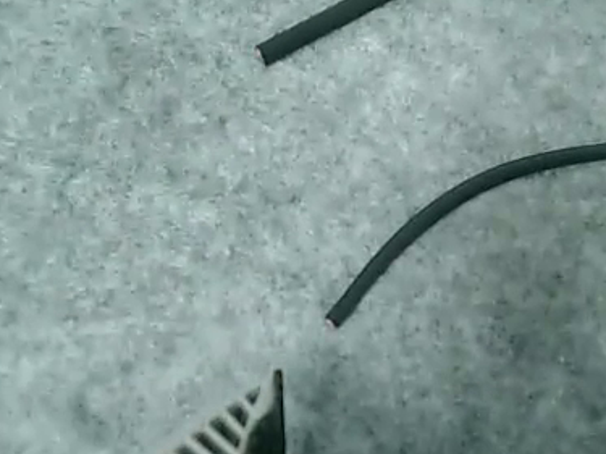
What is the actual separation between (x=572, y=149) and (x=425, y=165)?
1.38 inches

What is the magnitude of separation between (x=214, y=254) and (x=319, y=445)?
4.6cm

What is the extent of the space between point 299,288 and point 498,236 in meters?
0.047

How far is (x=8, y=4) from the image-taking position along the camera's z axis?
173 mm

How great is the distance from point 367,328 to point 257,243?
0.099 feet

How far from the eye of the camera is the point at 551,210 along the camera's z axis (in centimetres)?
16.7

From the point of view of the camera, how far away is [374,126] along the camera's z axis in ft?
0.559

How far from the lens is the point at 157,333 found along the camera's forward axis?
0.497ft

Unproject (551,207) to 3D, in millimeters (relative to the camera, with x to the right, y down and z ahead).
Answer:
(58, -5, 167)

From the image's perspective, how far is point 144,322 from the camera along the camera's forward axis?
152 millimetres

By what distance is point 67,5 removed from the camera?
17.4cm

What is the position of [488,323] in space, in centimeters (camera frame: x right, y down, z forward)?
(4.1, 2.1, 15.7)

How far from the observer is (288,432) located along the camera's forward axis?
14.5cm

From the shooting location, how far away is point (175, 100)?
0.169 meters

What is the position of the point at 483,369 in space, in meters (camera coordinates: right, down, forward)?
(0.039, 0.031, 0.154)

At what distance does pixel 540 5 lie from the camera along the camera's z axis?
7.29 inches

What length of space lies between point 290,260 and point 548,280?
0.193ft

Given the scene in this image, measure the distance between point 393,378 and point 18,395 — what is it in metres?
0.075
